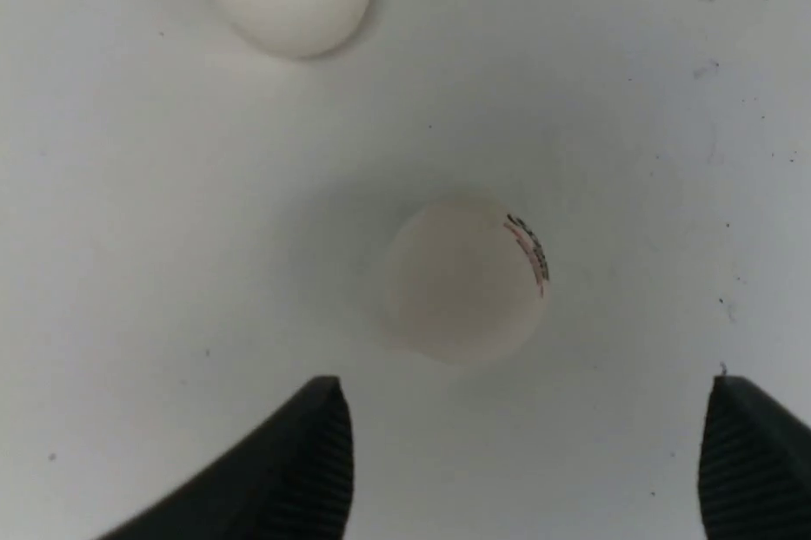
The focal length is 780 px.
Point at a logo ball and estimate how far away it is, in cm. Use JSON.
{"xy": [467, 280], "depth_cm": 21.3}
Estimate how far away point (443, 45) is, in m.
0.24
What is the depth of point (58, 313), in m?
0.18
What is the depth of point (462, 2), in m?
0.24
